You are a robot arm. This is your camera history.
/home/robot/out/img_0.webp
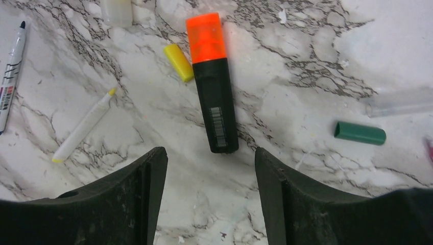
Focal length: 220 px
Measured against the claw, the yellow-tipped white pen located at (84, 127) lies left.
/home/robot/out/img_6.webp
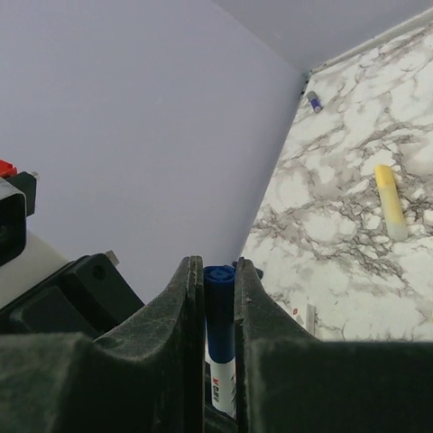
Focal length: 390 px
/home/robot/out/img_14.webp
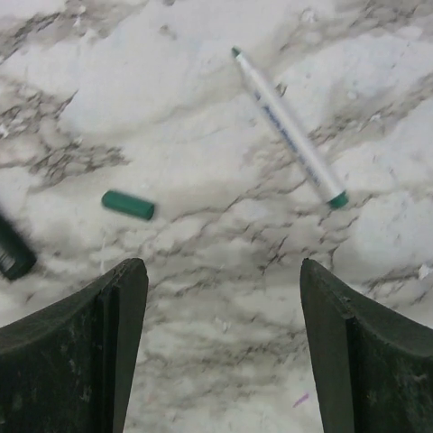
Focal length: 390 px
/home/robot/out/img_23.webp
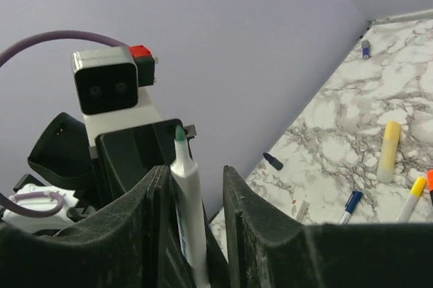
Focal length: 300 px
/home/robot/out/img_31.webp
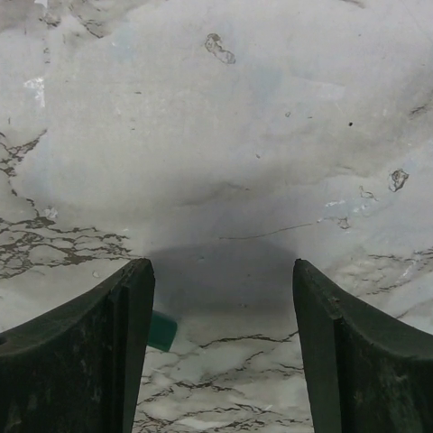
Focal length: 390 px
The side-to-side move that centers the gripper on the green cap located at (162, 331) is 2.5 centimetres left.
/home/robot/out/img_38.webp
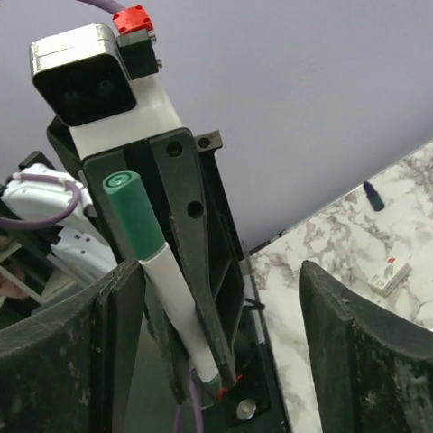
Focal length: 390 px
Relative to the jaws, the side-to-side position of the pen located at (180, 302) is 1.7 centimetres left.
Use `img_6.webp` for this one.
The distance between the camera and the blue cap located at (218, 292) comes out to 12.9 centimetres.
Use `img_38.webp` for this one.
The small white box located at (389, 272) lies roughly 44.5 centimetres from the fingertips.
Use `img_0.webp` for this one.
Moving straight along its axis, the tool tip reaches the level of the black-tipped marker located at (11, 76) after 10.0 centimetres.
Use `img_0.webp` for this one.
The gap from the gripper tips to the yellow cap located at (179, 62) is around 7.7 centimetres.
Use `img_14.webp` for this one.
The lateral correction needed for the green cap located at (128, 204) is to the left.
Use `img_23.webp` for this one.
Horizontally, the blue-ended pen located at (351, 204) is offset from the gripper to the right.
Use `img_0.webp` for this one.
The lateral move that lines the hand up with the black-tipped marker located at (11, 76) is 20.5 centimetres left.
